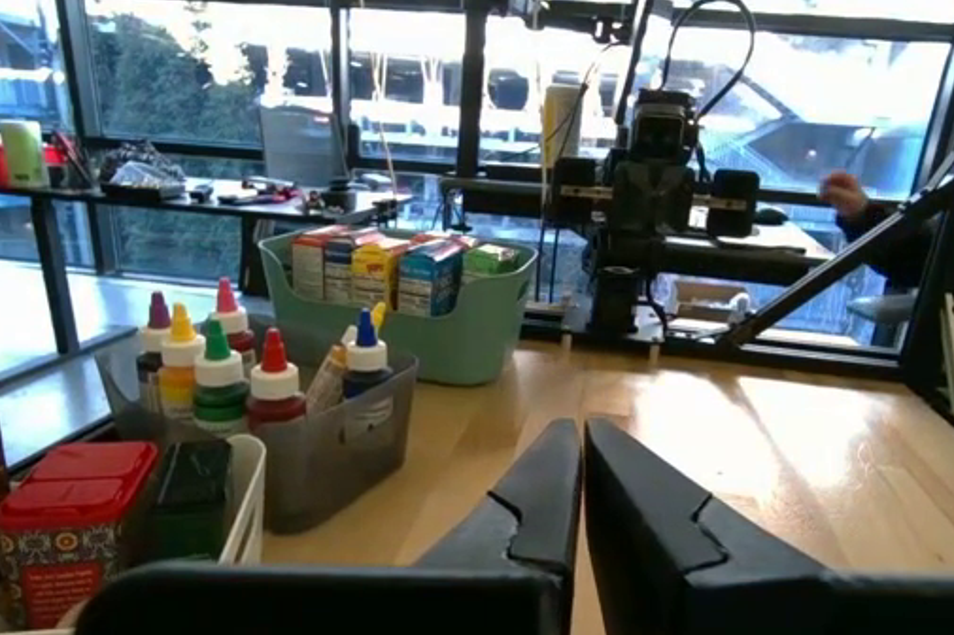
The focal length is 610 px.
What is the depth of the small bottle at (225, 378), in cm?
34.7
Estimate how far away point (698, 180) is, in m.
0.583
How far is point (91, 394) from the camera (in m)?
2.352
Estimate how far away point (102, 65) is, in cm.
325.5
